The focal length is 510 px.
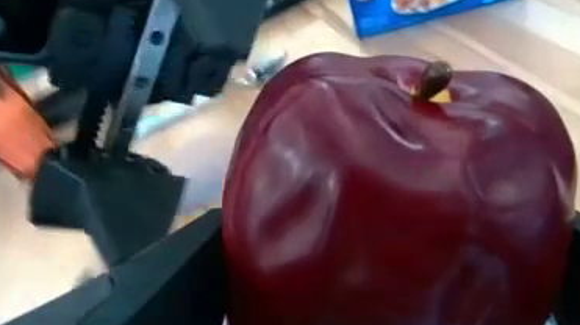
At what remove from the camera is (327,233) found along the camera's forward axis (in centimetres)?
7.9

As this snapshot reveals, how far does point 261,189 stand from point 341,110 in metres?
0.019

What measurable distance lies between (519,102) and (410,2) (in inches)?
19.91

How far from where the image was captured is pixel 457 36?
53.5 centimetres

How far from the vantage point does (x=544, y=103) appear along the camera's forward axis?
0.088 meters

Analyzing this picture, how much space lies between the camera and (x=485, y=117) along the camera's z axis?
8.2 cm

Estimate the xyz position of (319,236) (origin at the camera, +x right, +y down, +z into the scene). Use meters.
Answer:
(0.005, 0.011, 0.079)

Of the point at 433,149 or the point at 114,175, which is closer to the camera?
the point at 433,149

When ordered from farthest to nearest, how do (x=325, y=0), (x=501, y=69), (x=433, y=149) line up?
(x=325, y=0) > (x=501, y=69) > (x=433, y=149)

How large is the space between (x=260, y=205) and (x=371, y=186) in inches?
0.79

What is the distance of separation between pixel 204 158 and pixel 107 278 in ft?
1.505

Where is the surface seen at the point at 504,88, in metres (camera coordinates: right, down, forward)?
(0.039, -0.013, 0.089)

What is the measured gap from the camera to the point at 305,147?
82 mm

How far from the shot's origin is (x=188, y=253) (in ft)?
0.269

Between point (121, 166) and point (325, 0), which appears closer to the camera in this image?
point (121, 166)

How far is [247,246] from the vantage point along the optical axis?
0.291ft

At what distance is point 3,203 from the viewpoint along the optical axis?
0.597 metres

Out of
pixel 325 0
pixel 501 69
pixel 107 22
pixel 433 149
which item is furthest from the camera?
pixel 325 0

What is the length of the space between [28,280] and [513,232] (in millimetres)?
504

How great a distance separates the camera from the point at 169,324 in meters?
0.071

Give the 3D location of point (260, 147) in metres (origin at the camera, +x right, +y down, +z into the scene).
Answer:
(-0.005, -0.003, 0.090)

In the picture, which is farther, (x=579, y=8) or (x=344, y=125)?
(x=579, y=8)

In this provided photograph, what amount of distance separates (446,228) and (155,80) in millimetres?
168
